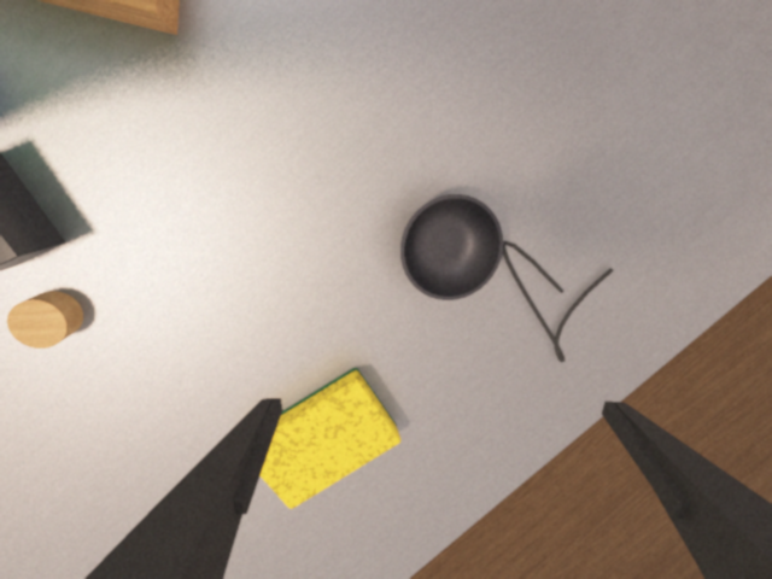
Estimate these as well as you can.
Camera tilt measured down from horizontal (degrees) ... 71°
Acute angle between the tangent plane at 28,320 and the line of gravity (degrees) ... 90°
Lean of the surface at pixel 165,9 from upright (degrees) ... 0°
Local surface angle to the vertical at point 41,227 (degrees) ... 0°
